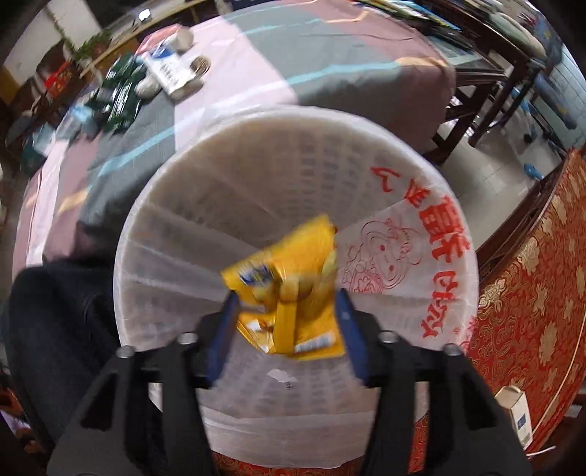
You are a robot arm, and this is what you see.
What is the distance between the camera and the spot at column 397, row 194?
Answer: Approx. 17.8 centimeters
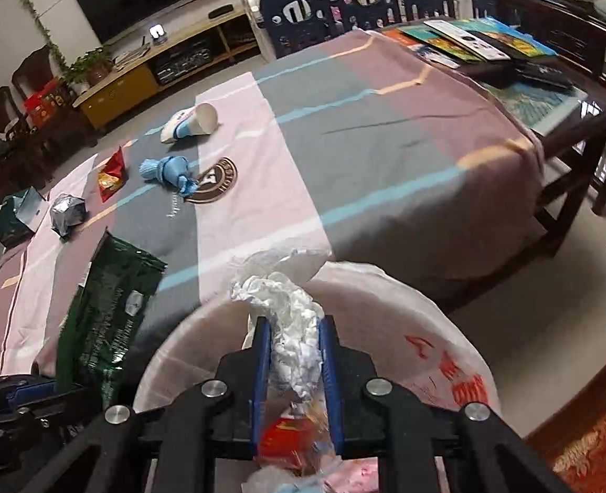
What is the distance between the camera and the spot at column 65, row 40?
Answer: Approx. 170.2 centimeters
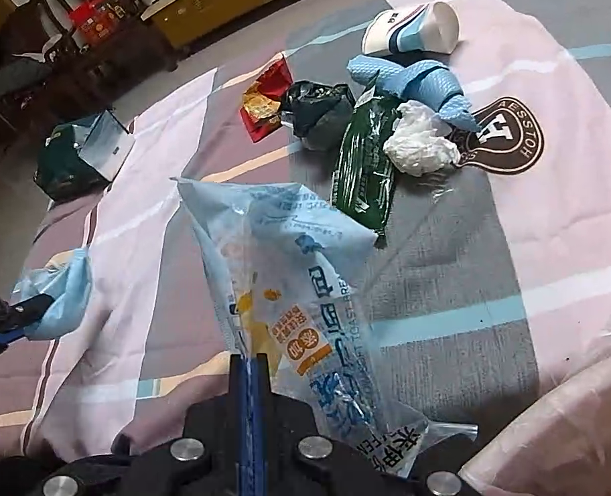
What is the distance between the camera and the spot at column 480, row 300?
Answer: Approx. 21.4 centimeters
